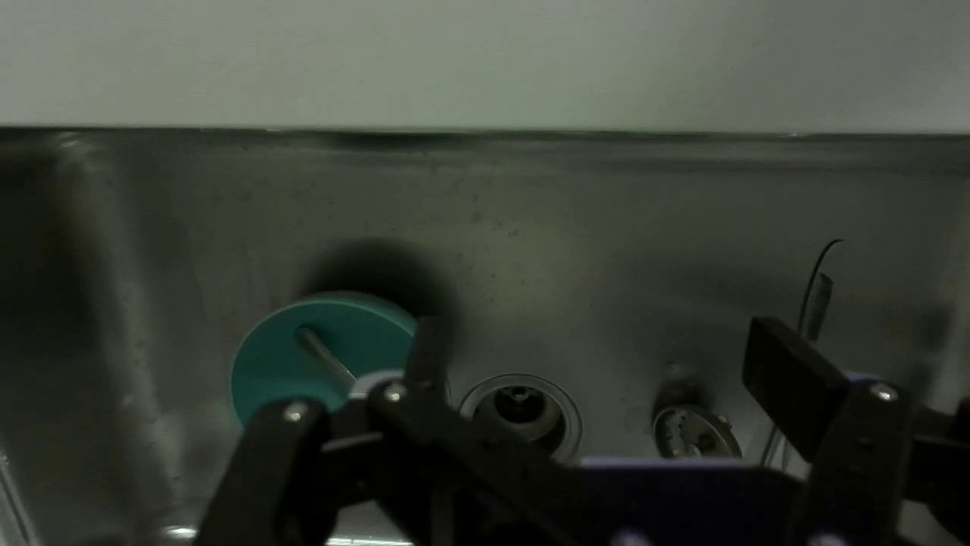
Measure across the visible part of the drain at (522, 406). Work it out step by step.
Actual size ≈ 10.6 cm
Edges: (477, 385), (581, 434)
Size in pixels = √((581 - 477)² + (434 - 385)²) = 115 px
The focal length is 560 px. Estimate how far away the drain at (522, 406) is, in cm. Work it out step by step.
Distance from the camera = focal length · actual size / size in pixels = 560 · 10.6 / 115 = 51.6 cm
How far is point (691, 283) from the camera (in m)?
0.45
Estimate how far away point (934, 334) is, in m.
0.45
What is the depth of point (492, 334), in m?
0.47
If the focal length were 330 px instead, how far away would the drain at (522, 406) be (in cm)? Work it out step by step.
Distance from the camera = focal length · actual size / size in pixels = 330 · 10.6 / 115 = 30.4 cm
